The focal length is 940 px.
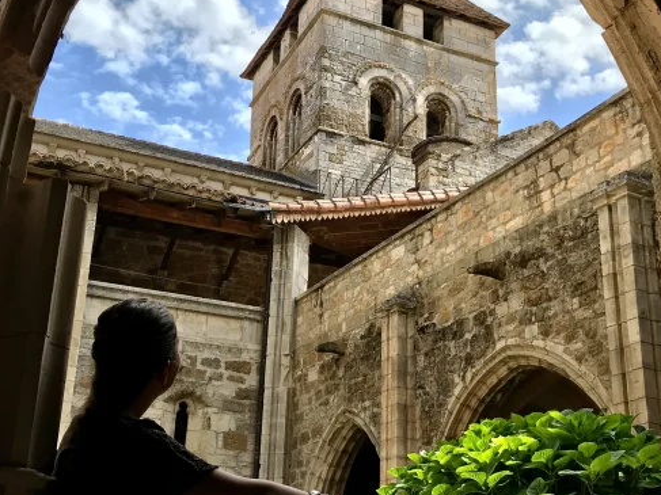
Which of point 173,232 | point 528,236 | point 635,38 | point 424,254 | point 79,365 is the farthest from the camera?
point 173,232

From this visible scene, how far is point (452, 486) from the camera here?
151 inches

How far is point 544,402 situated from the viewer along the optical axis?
35.2ft

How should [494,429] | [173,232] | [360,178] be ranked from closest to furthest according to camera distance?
[494,429] < [173,232] < [360,178]

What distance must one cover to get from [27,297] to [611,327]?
20.5 feet

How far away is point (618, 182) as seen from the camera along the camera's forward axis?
7362 millimetres

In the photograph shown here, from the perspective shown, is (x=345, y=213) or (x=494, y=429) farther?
(x=345, y=213)

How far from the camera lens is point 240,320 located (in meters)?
13.6

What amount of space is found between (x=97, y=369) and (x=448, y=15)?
2524 cm

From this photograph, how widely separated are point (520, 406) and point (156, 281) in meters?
8.60

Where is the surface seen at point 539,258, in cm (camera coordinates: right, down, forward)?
(189, 10, 849)

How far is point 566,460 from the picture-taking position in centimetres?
350

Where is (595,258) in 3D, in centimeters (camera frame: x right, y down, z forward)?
(219, 9, 778)

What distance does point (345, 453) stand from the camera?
11840 millimetres

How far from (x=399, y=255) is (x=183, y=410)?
13.7ft

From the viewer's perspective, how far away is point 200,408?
515 inches

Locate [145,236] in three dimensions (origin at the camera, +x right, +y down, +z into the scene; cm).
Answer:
(-324, -19, 1663)

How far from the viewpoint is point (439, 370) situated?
9.85m

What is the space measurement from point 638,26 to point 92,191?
1114 centimetres

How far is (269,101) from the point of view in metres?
27.8

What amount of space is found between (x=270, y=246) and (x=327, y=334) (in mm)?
2395

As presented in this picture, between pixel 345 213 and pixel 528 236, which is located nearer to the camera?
pixel 528 236

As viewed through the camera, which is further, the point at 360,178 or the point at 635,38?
the point at 360,178
